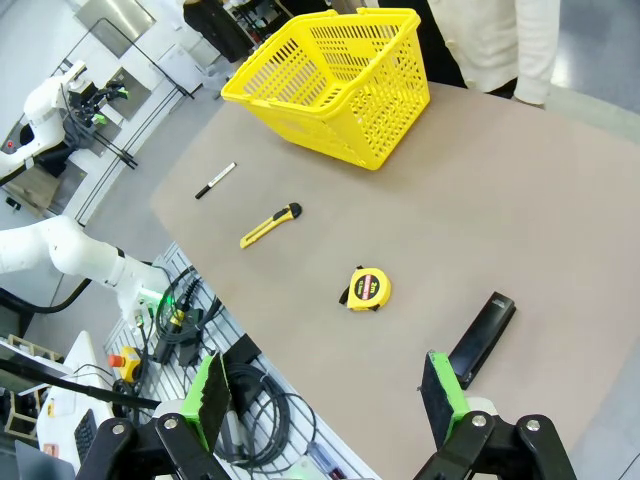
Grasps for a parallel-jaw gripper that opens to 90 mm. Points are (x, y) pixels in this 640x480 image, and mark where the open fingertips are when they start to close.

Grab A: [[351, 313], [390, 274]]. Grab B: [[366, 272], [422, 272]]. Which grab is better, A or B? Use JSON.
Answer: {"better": "A", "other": "finger_hits_object"}

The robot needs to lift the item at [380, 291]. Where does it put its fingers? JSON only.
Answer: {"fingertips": [[351, 317], [391, 271]]}

